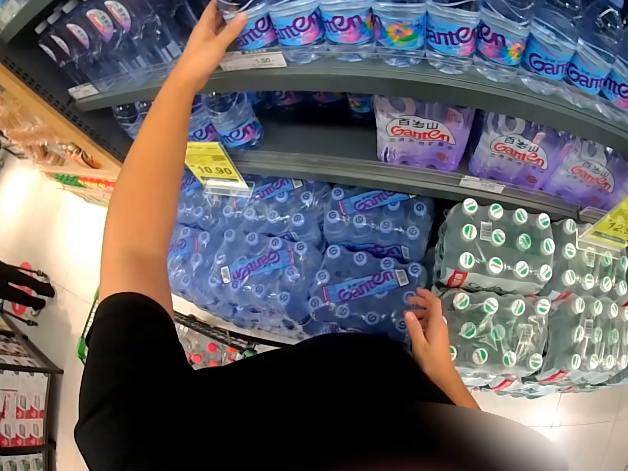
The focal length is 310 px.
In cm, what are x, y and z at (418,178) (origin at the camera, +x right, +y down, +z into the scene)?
(24.1, -12.7, 67.6)

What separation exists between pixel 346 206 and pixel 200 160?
391mm

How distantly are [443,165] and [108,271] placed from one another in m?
0.619

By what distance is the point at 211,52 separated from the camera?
33.8 cm

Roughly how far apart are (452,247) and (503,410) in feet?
4.567

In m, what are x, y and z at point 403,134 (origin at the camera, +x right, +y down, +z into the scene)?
(0.175, -0.191, 0.558)

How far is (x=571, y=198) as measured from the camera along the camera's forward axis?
548mm

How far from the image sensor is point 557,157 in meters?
0.451

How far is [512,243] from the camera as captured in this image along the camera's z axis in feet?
1.789

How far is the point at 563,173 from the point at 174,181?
0.722 metres

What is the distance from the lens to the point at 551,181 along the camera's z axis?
532 mm

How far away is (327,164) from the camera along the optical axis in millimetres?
805

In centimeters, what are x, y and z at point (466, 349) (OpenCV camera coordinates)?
(30.3, 21.9, 52.7)

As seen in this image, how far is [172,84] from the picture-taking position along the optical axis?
1.088 ft

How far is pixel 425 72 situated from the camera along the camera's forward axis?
37.7cm

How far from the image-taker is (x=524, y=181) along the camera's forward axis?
1.810ft

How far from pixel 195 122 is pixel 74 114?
0.347m

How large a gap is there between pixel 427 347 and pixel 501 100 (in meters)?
0.407
